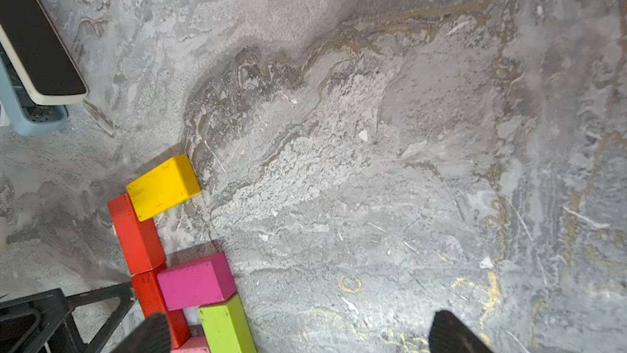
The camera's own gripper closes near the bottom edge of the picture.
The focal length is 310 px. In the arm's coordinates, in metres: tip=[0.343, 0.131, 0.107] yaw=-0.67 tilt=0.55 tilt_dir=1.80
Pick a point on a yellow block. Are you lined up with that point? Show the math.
Yellow block: pixel (158, 191)
Going straight down, the gripper lands at: (376, 227)
Offset right in the image ≈ -0.158 m
Offset up in the image ≈ 0.006 m
Image right, in the arm's axes = (cos(yaw), sin(yaw)) = (cos(-0.67), sin(-0.67)) = (0.784, -0.621)
Image up, in the arm's axes = (-sin(yaw), cos(yaw)) = (0.621, 0.784)
Move = offset right × image right + offset up × image up = -0.158 × (0.784, -0.621) + 0.006 × (0.621, 0.784) = (-0.120, 0.103) m
Goal = tip + move = (0.343, 0.131) + (-0.120, 0.103) = (0.223, 0.234) m
Distance to move = √((-0.120)² + 0.103²) = 0.158 m
Lined up (within 0.02 m)? 0.158 ≥ 0.02, so no
